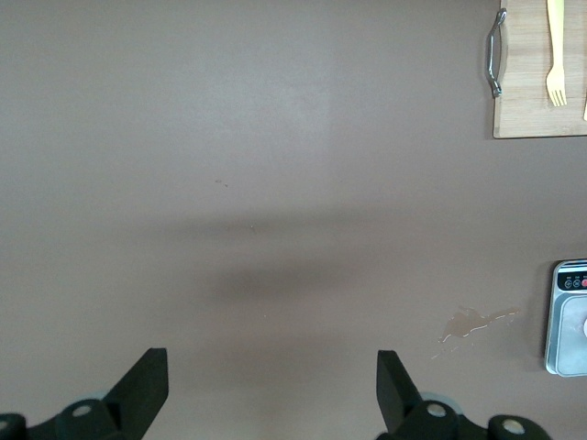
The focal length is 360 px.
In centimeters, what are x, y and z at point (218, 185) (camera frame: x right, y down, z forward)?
(-11.4, -5.6, 52.3)

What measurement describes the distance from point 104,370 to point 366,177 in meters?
0.518

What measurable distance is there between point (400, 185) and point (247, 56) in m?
0.291

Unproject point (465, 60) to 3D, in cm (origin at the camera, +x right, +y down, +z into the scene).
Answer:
(24.7, -23.9, 51.4)

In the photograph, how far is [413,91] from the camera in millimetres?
517

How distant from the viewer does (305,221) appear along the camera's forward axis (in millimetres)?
544

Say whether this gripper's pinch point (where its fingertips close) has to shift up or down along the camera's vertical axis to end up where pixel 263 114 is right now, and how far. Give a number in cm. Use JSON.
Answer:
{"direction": "up", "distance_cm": 21.9}

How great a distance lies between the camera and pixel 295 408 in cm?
60.9

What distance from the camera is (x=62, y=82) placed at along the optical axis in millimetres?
479

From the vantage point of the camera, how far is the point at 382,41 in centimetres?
50.0

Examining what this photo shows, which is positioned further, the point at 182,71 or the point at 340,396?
the point at 340,396

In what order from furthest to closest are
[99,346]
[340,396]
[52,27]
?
[340,396] > [99,346] > [52,27]

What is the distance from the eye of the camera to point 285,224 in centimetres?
54.3

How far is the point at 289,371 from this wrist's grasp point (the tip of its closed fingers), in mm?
468

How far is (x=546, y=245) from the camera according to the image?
0.583 m

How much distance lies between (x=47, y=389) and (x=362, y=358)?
51.5 centimetres

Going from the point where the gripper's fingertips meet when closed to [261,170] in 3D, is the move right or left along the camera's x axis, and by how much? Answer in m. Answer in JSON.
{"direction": "left", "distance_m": 0.040}

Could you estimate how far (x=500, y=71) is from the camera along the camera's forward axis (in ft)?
1.699

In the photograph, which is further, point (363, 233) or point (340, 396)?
point (340, 396)

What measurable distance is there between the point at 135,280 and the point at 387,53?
1.646ft

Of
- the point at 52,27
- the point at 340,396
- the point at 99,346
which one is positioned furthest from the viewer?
the point at 340,396

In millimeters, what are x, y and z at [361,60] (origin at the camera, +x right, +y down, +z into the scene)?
(93, -234, 503)

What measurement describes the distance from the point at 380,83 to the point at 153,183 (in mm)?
359

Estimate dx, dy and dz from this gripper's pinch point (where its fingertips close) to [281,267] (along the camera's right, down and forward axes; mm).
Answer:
(-13, 5, 391)

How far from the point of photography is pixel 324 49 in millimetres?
496

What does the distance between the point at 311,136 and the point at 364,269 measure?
225mm

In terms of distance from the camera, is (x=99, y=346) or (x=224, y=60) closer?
(x=224, y=60)
